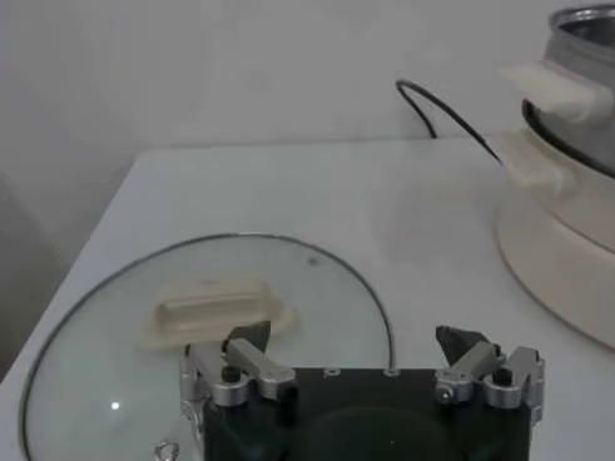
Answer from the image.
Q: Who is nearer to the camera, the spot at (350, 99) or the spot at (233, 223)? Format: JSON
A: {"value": "spot at (233, 223)"}
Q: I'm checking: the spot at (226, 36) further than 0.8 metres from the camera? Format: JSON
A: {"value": false}
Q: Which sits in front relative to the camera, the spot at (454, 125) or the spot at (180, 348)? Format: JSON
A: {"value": "spot at (180, 348)"}
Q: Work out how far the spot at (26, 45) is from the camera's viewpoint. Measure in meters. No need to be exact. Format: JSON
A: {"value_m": 0.55}
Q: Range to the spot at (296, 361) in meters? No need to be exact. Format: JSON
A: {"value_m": 0.33}
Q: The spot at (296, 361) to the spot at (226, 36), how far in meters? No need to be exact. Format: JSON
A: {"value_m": 0.44}
